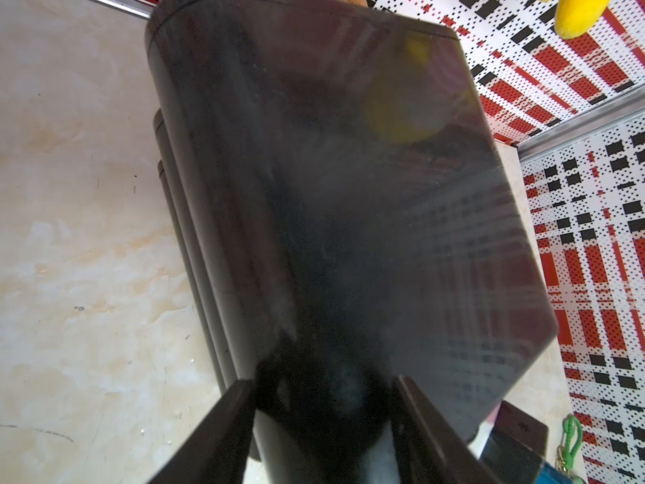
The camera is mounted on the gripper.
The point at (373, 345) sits 4.0 inches from the camera.
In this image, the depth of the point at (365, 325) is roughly 4.0 inches.
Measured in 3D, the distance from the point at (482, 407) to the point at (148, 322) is 9.2 inches.
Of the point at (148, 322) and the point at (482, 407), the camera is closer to the point at (482, 407).
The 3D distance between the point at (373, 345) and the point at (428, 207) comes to 2.9 inches.
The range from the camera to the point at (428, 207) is 5.5 inches.
